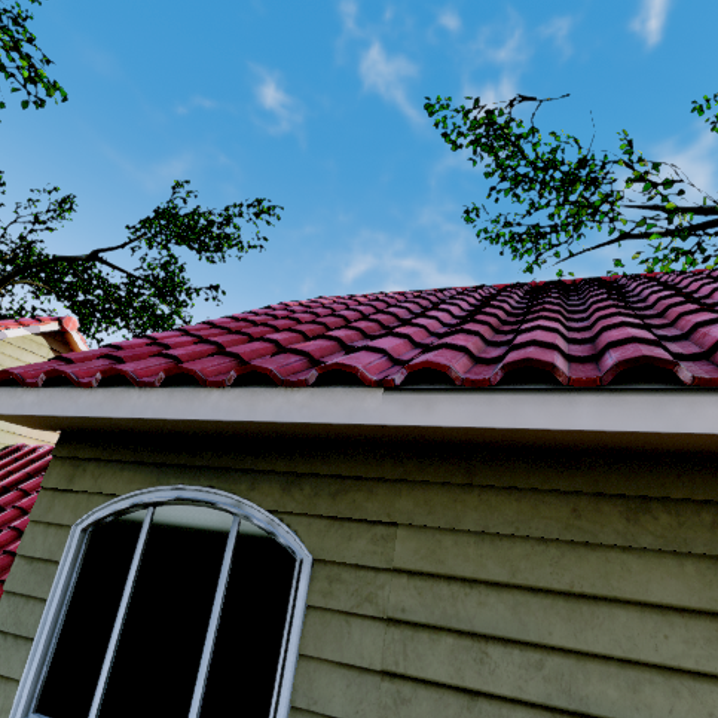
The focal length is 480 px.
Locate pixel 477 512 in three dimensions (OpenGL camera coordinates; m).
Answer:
(0.66, -0.85, -2.54)

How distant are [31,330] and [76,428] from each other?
8413mm

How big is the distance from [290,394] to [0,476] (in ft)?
29.6

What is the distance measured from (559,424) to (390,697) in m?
1.65

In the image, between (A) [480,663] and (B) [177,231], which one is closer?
(A) [480,663]

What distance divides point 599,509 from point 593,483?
0.42 ft

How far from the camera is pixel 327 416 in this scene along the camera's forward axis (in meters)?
2.60

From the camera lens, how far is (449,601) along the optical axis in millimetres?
2423

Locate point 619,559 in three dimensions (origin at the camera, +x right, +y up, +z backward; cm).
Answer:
(128, -99, -220)

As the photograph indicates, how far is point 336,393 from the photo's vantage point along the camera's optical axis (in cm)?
264

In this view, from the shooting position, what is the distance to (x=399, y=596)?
8.31ft

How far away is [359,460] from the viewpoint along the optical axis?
295 centimetres

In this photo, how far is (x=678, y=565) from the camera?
2091 mm

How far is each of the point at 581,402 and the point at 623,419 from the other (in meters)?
0.19

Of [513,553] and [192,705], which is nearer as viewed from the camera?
[513,553]

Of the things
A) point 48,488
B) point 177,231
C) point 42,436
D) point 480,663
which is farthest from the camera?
point 177,231

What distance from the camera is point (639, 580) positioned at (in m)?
2.12

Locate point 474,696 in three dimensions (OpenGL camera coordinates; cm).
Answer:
(57, -166, -222)

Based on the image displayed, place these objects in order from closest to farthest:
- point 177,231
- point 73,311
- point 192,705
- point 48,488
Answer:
point 192,705, point 48,488, point 177,231, point 73,311

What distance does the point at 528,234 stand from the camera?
1879 cm

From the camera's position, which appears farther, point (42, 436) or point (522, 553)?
point (42, 436)

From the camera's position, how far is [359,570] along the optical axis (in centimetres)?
269

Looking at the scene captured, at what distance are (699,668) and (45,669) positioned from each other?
3.91 meters
